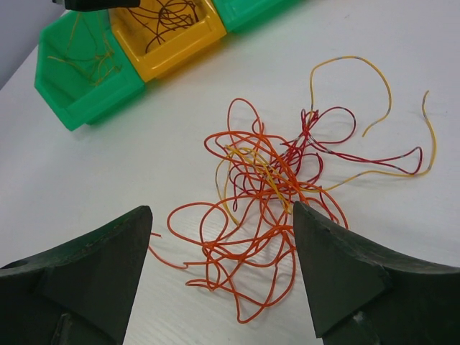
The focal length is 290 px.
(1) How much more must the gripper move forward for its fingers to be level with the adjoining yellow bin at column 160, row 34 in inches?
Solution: 14.4 inches.
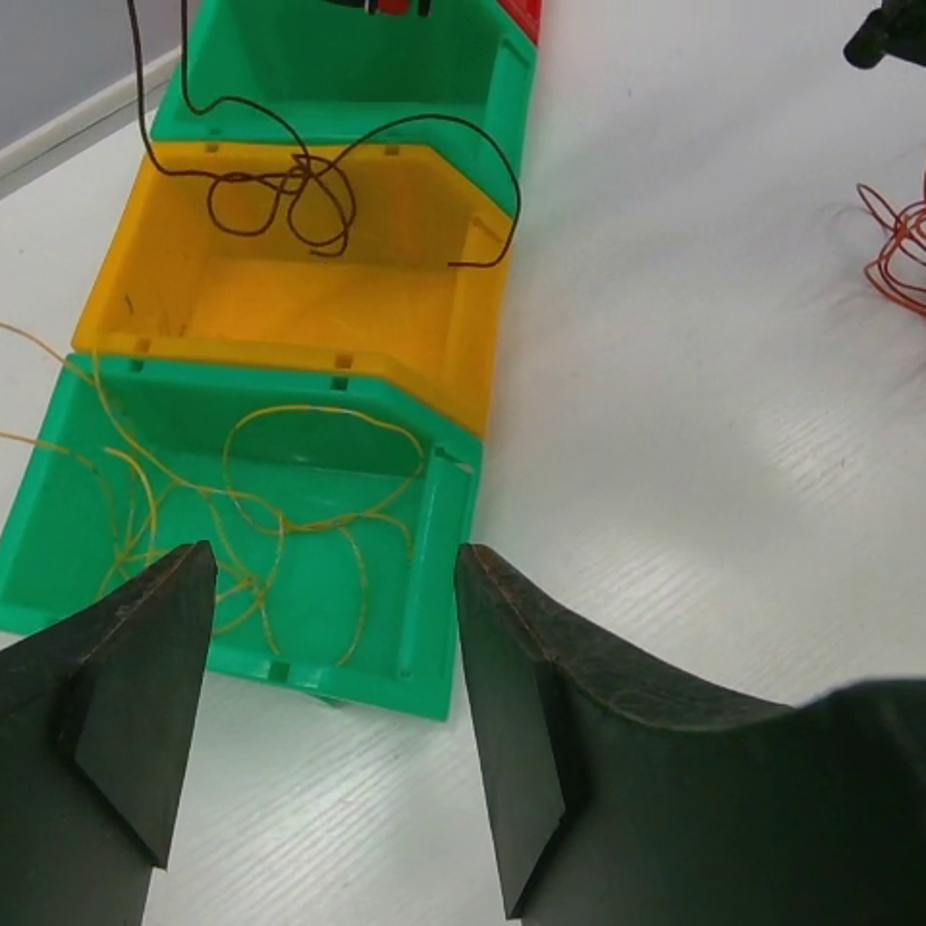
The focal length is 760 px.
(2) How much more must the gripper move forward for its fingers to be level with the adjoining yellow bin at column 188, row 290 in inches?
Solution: 9.8 inches.
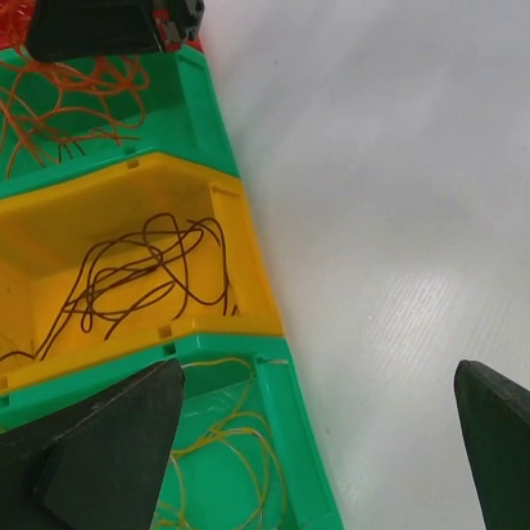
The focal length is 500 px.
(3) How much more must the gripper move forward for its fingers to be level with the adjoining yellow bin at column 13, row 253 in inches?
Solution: 6.1 inches.
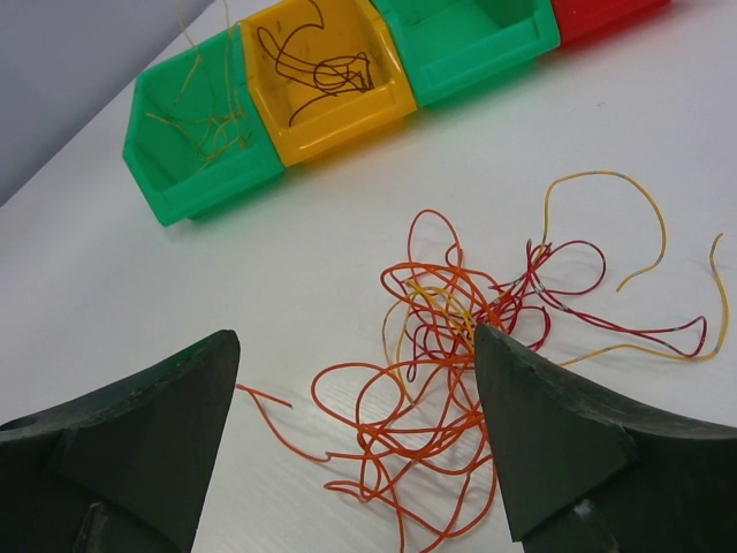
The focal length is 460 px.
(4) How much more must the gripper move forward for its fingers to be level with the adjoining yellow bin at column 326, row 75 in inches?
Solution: 15.4 inches.
